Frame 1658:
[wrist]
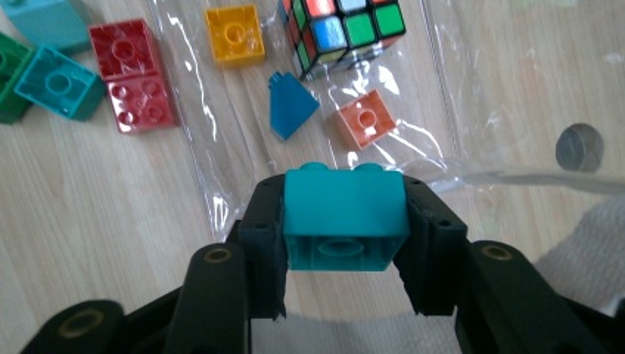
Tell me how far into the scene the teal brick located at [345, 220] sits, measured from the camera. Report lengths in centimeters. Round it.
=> 9 cm
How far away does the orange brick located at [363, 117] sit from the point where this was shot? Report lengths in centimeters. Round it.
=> 22 cm
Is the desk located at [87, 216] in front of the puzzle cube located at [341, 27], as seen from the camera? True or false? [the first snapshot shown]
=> False
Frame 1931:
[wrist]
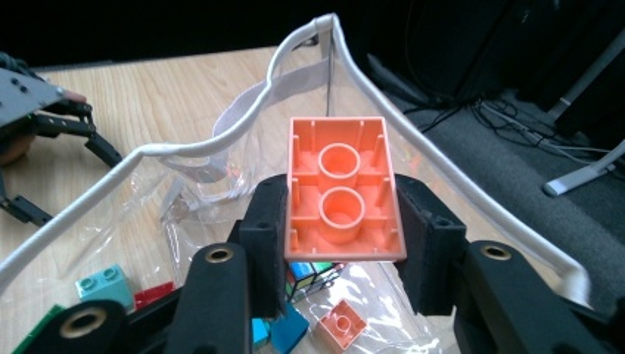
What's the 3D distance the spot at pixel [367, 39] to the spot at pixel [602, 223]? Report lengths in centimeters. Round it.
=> 125 cm
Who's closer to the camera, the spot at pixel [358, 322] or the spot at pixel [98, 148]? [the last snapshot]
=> The spot at pixel [358, 322]
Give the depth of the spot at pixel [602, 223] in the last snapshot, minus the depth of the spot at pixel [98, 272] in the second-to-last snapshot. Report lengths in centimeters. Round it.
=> 110 cm
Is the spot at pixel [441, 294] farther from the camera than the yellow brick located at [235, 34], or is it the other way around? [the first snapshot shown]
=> The yellow brick located at [235, 34]
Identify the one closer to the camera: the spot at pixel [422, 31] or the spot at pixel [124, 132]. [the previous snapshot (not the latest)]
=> The spot at pixel [124, 132]
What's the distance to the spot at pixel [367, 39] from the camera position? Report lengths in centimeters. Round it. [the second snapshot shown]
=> 142 cm
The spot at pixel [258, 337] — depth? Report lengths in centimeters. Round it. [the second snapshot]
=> 25 cm
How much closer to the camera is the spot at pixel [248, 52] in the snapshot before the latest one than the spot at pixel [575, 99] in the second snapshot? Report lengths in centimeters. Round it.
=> 139 cm
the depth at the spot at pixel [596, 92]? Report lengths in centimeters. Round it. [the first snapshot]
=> 28 cm
